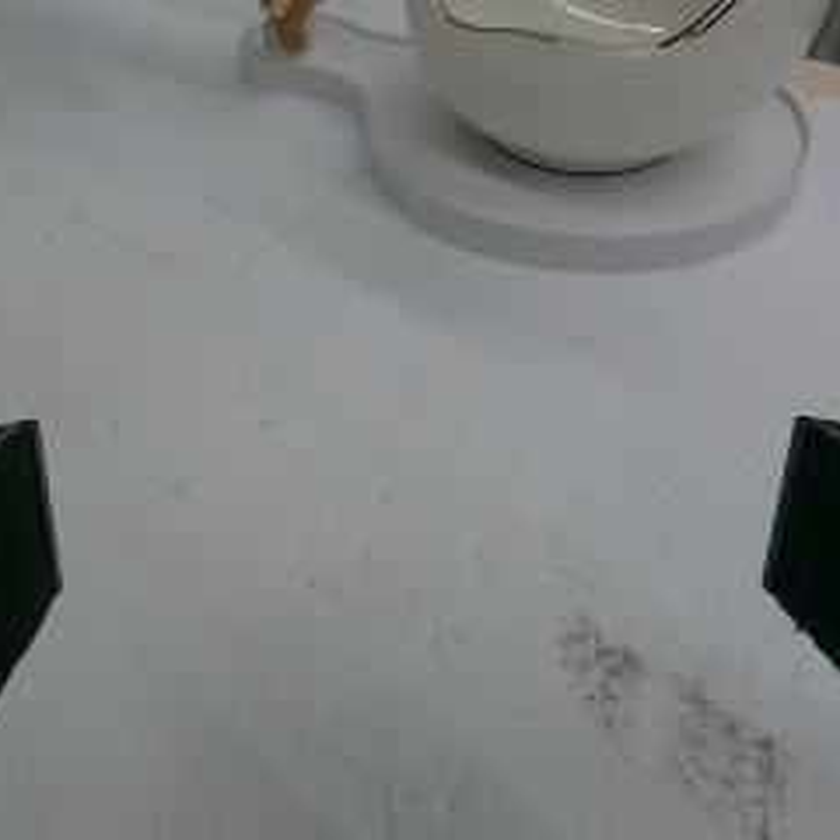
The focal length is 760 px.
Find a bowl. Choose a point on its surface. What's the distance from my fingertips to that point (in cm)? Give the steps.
Where the fingertips would meet: at (388, 463), depth ≈ 11.2 cm
Bowl: at (600, 82), depth ≈ 22.0 cm
Ahead = object depth - fingertip depth = 22.0 - 11.2 = 10.8 cm
Right of the fingertips ≈ 7.0 cm
Down from the fingertips ≈ -10.4 cm
Total distance = sqrt(ahead^2 + right^2 + down^2) = sqrt(10.8^2 + 7.0^2 + (-10.4)^2) = 16.5 cm
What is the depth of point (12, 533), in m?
0.080
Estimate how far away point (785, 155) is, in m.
0.272
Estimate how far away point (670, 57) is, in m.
0.212
